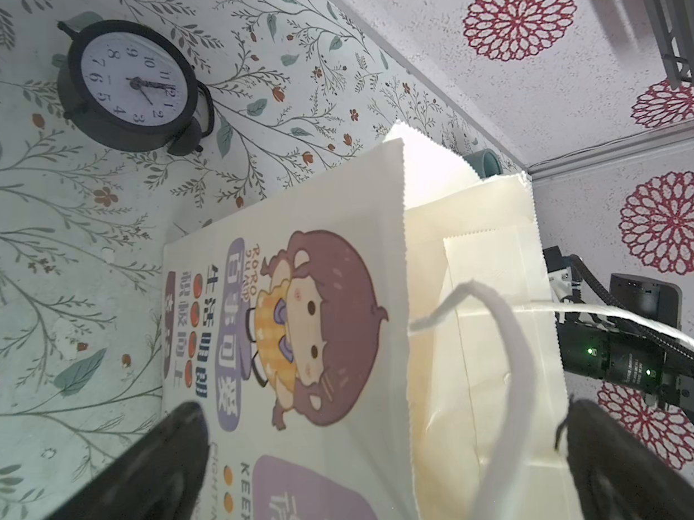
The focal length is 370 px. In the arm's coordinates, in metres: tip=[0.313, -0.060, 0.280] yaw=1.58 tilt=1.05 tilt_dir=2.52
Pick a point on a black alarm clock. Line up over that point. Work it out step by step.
Black alarm clock: at (131, 86)
Spot straight below the gripper: (119, 368)
Gap right in the image ~ -0.034 m (measured parallel to the ground, though from here the point appears right of the landing spot)
Gap up in the image ~ 0.194 m
Image right, in the arm's axes = (cos(yaw), sin(yaw)) = (cos(1.58), sin(1.58)) = (-0.009, 1.000)
Image up, in the arm's axes = (-sin(yaw), cos(yaw)) = (-1.000, -0.009)
Move = gap right * image right + gap up * image up = -0.034 * (-0.009, 1.000) + 0.194 * (-1.000, -0.009) = (-0.194, -0.036) m
Goal = tip + move = (0.313, -0.060) + (-0.194, -0.036) = (0.119, -0.096) m
Distance to move = sqrt((-0.194)**2 + (-0.036)**2) = 0.197 m
Already lined up (within 0.02 m)? 0.197 >= 0.02, so no
